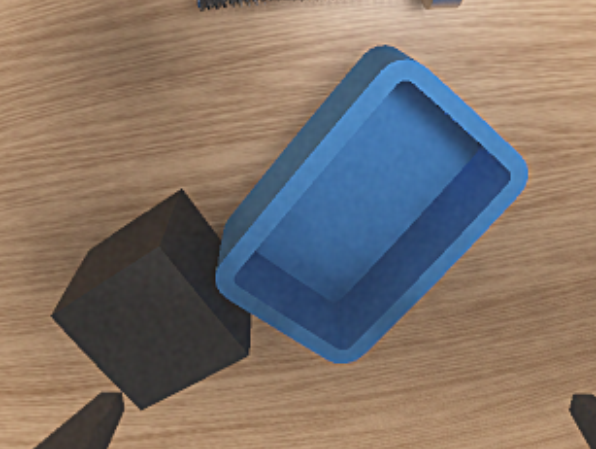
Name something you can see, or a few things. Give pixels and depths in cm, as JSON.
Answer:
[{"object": "cube", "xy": [156, 304], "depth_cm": 18.3}, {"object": "tray", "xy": [367, 208], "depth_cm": 22.4}]

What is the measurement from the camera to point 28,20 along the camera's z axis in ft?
0.62

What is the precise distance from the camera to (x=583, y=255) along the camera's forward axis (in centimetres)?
24.1

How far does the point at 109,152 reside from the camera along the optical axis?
213 millimetres

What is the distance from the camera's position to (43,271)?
23.3 cm

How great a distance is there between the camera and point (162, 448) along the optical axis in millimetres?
279

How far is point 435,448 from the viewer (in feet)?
0.94

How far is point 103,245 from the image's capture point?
0.22 metres

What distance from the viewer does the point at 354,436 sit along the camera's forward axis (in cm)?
28.0
